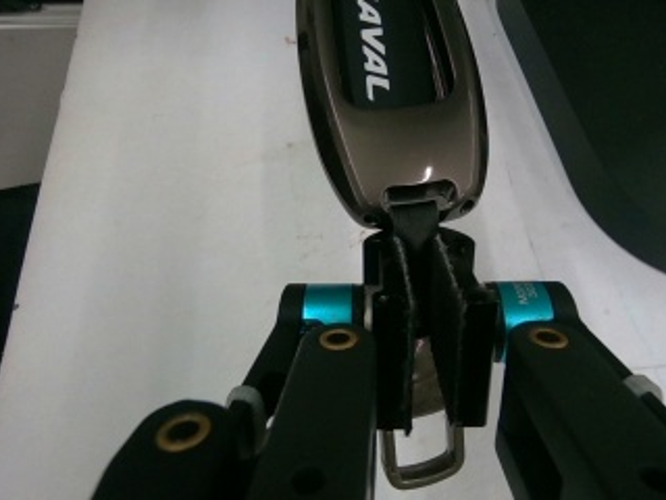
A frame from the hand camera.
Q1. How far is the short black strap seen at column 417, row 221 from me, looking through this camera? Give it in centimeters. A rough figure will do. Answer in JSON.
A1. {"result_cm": 9}

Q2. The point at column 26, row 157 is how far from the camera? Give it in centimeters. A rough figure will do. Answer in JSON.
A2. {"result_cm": 113}

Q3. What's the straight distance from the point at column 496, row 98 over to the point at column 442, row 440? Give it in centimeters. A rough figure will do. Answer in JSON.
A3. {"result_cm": 21}

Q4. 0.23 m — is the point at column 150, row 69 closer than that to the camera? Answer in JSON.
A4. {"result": false}

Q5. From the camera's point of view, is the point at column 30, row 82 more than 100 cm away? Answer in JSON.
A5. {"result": true}

